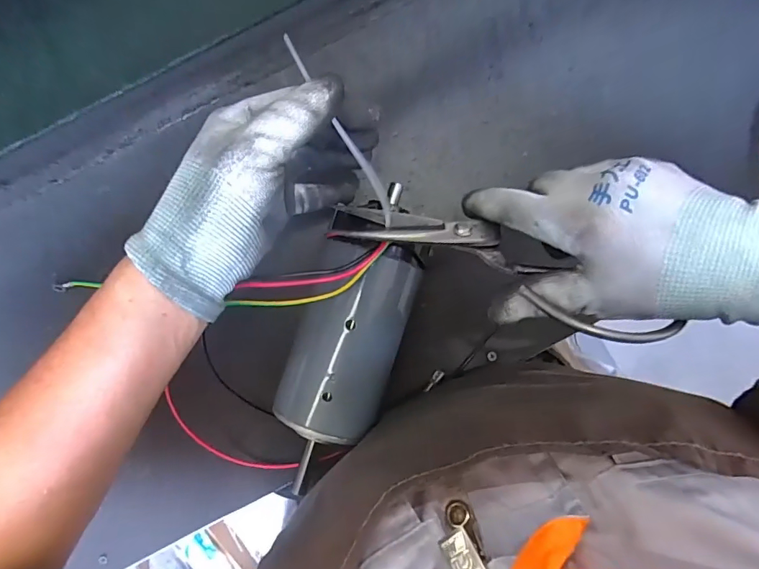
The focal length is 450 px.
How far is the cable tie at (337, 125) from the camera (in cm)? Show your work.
Opposite edges: (287, 33), (391, 220)
Physical size ≈ 12.6 cm
Size in the image = sqrt((391 - 287)^2 + (220 - 33)^2) = 214 px
Depth = focal length * physical size / size in the image = 450 * 12.6 / 214 = 26.5 cm
